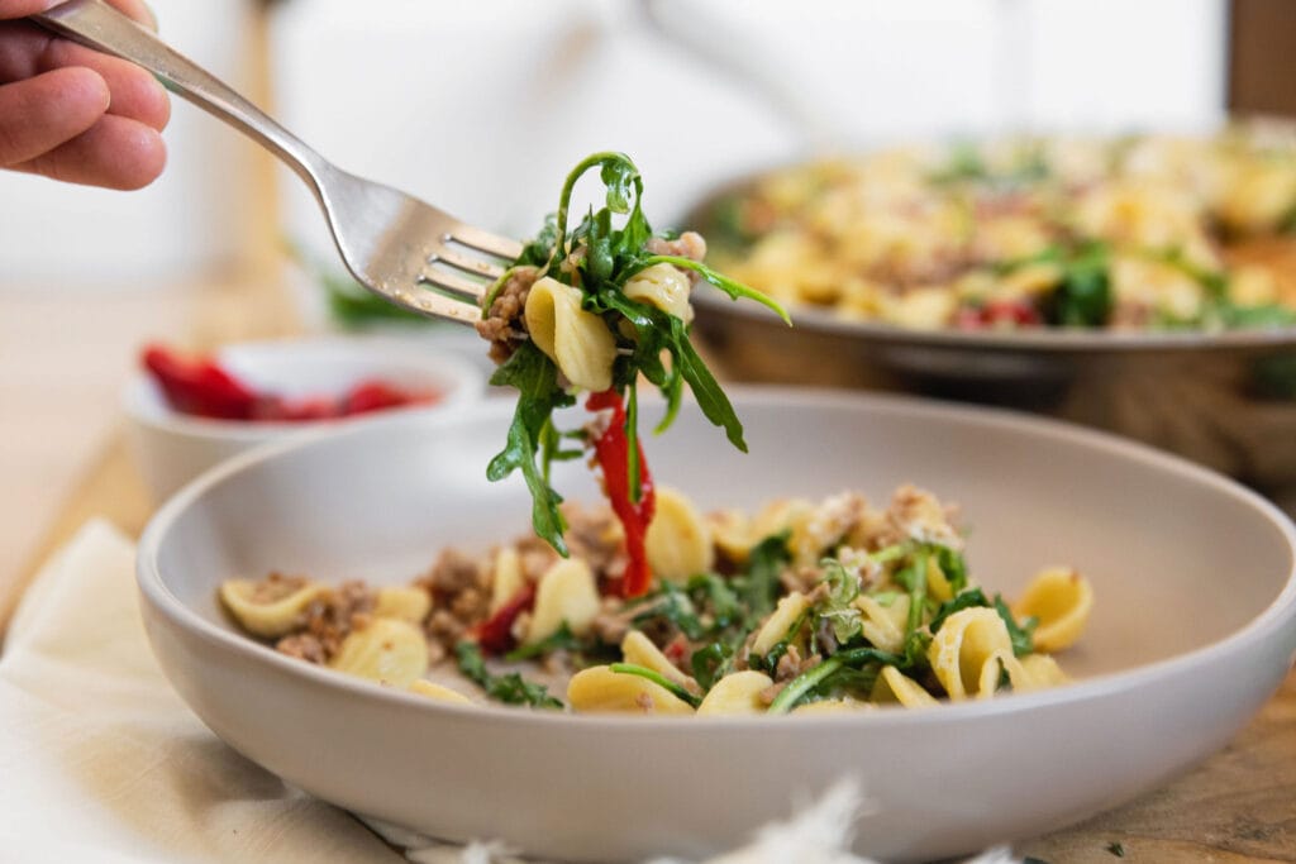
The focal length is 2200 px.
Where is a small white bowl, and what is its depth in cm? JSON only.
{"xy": [282, 376], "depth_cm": 66.4}
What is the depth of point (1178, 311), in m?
0.624
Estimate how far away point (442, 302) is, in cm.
46.6
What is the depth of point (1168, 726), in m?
0.395
